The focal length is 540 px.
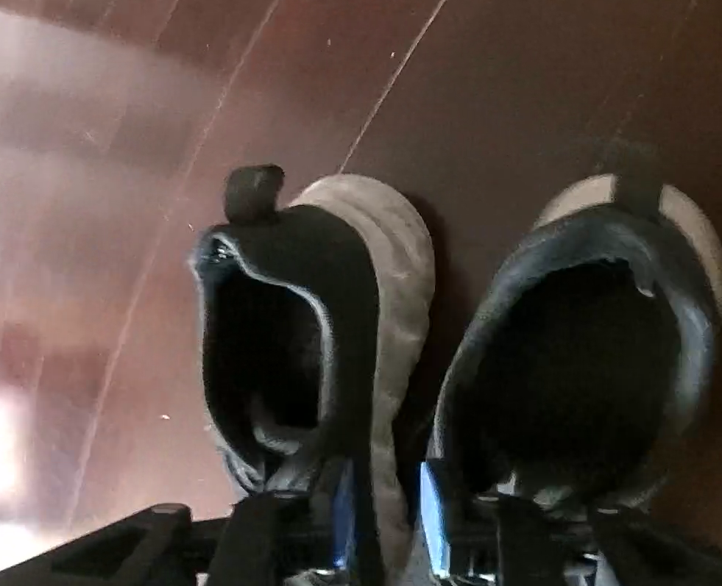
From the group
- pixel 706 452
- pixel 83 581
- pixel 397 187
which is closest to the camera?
pixel 83 581

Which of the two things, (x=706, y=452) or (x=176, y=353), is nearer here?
(x=706, y=452)

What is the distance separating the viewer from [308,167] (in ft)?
0.955

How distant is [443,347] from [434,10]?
16.9cm

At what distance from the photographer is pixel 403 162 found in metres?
0.262

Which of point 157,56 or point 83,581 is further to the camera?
point 157,56

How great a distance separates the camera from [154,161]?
0.363 metres

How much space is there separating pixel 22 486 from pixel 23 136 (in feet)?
1.272

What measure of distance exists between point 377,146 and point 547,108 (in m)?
0.087

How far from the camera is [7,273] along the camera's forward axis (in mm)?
509

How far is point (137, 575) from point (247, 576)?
0.015 metres

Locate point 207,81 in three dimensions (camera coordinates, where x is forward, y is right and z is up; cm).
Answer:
(33.5, -10.1, 14.1)

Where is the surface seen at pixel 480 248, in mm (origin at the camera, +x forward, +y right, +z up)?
(241, 53, 20)

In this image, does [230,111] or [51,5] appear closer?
[230,111]

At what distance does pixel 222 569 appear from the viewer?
0.221 ft

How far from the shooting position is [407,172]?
260 mm

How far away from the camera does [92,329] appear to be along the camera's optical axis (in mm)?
406

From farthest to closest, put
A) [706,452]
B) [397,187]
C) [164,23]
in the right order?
1. [164,23]
2. [397,187]
3. [706,452]

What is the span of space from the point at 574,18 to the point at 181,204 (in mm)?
259

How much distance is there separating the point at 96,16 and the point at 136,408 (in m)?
0.361

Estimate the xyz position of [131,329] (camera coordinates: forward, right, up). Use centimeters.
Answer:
(37.5, -16.7, -2.4)

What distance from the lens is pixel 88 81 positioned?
0.422m

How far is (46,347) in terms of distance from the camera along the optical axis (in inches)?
17.89
